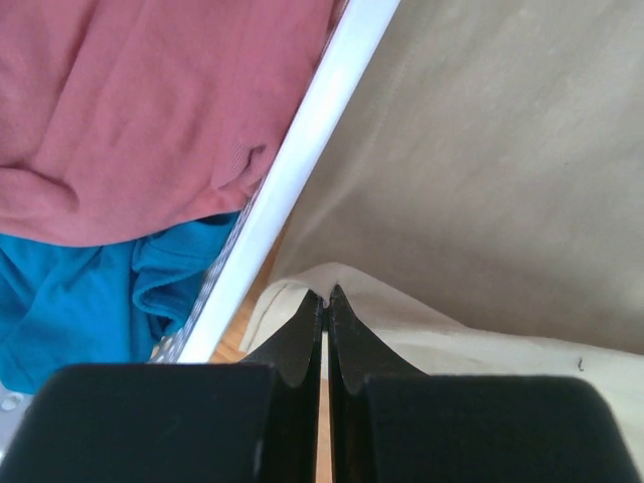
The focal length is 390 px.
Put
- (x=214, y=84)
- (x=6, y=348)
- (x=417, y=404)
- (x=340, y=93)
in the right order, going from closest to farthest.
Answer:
(x=417, y=404) → (x=340, y=93) → (x=214, y=84) → (x=6, y=348)

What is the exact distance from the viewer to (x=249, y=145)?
0.330 ft

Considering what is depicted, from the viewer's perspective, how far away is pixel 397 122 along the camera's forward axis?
17.6 cm

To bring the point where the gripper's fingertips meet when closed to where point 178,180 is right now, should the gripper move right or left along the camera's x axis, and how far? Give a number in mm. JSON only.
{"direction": "left", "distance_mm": 59}

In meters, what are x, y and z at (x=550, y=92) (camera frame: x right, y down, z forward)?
(0.093, -0.064, 0.163)

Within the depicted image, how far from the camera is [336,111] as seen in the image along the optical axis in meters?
0.093

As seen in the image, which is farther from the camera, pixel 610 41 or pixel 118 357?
pixel 118 357

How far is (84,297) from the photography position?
18.6 cm

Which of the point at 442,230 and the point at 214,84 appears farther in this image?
the point at 442,230

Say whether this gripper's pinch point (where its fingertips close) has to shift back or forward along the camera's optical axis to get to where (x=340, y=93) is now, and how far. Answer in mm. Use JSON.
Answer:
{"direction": "back", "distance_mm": 58}

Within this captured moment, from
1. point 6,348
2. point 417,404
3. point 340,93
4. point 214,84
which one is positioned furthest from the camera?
point 6,348

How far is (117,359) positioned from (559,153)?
23.0 centimetres

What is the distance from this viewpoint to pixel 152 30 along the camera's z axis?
13.4cm

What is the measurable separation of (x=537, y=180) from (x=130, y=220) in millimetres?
181

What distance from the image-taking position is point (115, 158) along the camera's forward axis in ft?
0.493

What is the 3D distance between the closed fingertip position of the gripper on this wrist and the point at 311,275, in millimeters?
50

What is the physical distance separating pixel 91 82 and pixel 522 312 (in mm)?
225

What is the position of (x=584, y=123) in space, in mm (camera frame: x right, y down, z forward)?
(110, -52, 167)

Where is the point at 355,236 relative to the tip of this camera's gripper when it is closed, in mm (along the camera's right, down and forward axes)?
(15, -24, 53)

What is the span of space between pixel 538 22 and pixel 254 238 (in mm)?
142

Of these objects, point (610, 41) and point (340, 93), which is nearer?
point (340, 93)

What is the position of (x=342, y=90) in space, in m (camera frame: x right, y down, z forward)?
(0.003, -0.036, 0.091)

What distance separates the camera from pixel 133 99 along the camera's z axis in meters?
0.143

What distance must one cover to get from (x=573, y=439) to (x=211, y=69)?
0.142m

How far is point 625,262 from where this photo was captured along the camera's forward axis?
0.626 feet

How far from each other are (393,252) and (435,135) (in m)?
0.061

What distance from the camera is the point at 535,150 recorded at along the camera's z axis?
0.571 feet
